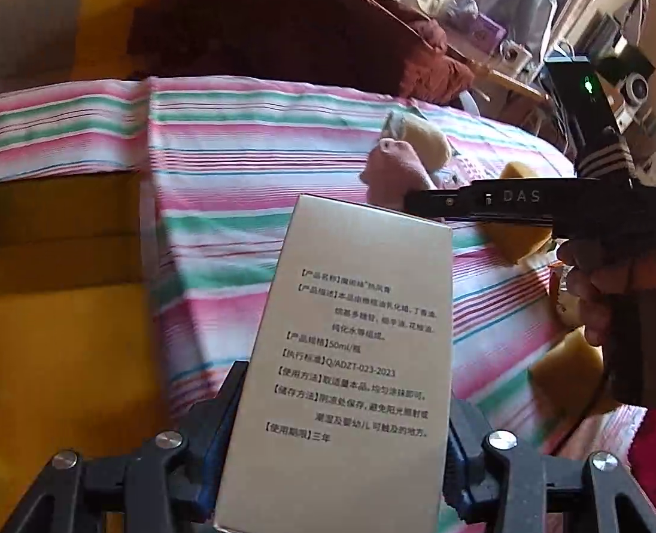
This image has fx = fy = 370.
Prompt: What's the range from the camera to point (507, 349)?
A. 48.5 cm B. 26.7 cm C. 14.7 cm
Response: B

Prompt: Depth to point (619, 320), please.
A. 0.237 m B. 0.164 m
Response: B

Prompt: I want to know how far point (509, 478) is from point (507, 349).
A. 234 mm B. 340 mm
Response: A

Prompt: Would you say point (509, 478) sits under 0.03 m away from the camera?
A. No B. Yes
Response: A

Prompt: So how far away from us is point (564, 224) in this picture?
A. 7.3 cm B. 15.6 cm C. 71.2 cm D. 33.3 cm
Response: B

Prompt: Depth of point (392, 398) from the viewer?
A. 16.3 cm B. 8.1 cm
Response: B

